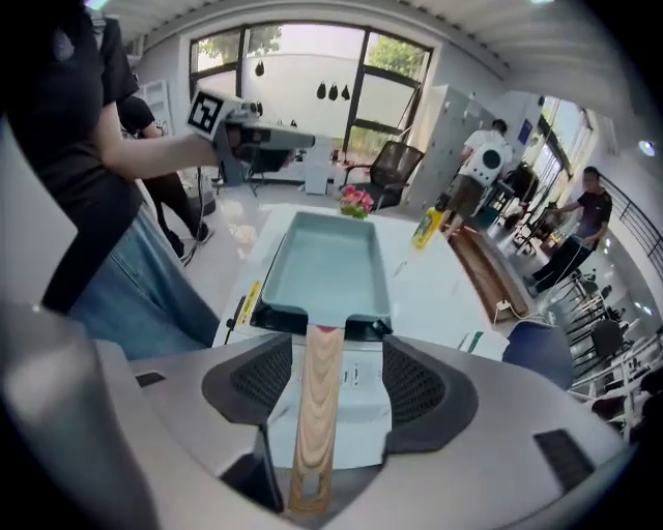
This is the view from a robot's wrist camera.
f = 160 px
Operator: What distance is there between pixel [362, 292] and the pan seen at [325, 263], in millimetres? Leave out the unit.
Robot: 77
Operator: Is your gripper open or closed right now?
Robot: Your gripper looks open, with a gap between its two dark fingers.
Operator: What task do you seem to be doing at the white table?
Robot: Handling a pan
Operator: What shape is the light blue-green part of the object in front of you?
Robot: It is roughly rectangular with rounded corners.
